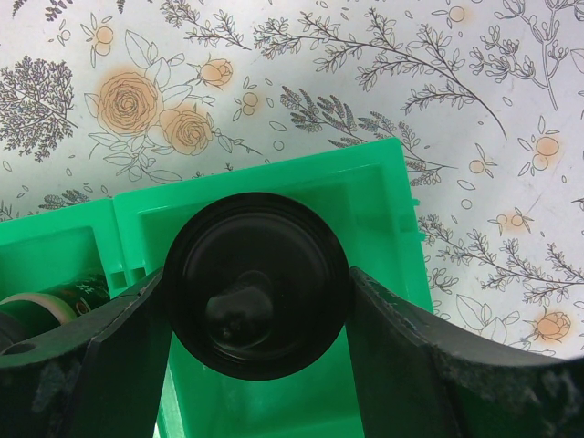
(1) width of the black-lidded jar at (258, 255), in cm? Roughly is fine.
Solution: 6
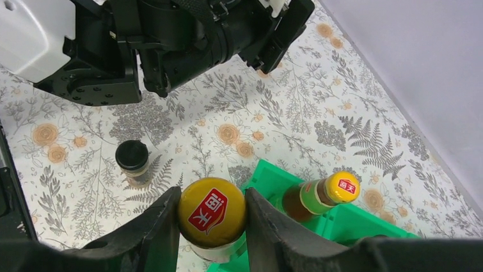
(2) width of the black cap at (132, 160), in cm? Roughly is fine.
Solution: 4
